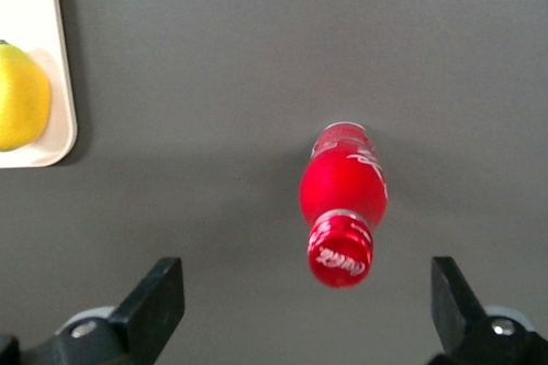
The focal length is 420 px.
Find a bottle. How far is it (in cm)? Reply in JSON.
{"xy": [342, 185], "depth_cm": 20.5}
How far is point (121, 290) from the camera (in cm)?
36.6
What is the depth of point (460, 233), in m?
0.349
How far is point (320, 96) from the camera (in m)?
0.338
